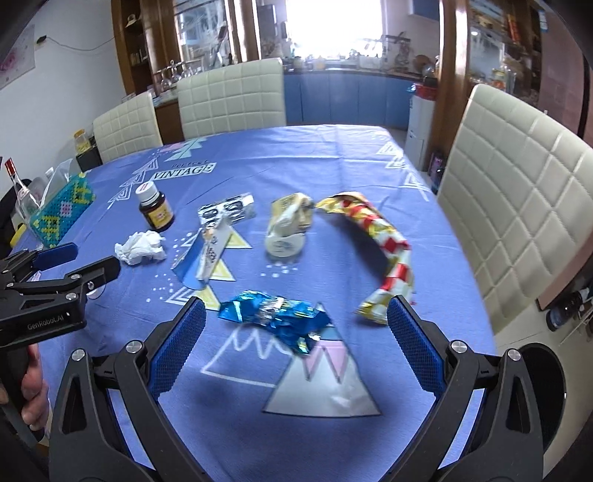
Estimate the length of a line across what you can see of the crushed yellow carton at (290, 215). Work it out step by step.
True span ~ 7.3 cm
Endpoints: (282, 258), (295, 193)
Apparent span = sqrt((295 - 282)**2 + (258 - 193)**2) = 66 px
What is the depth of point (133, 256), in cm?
23.3
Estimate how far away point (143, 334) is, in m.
0.183
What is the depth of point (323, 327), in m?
0.185
